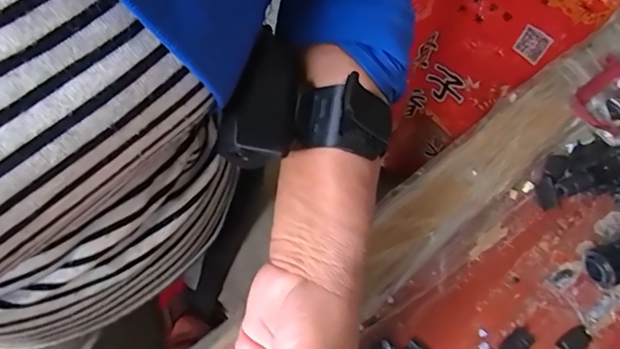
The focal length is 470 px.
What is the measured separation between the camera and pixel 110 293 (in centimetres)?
31.7

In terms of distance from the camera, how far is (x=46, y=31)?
0.15 meters

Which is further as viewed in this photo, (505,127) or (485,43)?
(485,43)

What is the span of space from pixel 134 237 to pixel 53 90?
16.0 cm

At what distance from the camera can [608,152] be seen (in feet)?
1.09

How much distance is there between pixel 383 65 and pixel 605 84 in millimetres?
207

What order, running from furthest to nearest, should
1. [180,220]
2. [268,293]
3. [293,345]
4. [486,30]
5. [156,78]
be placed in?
[486,30]
[180,220]
[268,293]
[293,345]
[156,78]

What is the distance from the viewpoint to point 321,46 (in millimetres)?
256

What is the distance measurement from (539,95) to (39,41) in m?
0.32

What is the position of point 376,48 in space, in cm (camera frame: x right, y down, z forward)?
(3.7, -6.9, 25.3)

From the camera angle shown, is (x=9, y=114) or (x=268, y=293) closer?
(x=9, y=114)

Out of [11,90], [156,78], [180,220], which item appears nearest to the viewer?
[11,90]

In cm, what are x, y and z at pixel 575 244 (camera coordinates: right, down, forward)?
(19.1, 5.0, 33.0)

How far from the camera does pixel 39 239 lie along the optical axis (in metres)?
0.19

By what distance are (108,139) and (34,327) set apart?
201 mm

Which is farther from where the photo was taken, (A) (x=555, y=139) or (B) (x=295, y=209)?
(A) (x=555, y=139)

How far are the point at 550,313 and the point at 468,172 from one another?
11.0 centimetres

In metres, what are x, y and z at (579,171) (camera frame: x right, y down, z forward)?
(0.193, -0.003, 0.328)

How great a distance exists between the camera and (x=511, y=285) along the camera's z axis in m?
0.32

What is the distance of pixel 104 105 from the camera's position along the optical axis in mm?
170

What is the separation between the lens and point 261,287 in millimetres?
247

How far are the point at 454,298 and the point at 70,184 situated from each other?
0.24 meters

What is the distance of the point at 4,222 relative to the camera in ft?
0.55
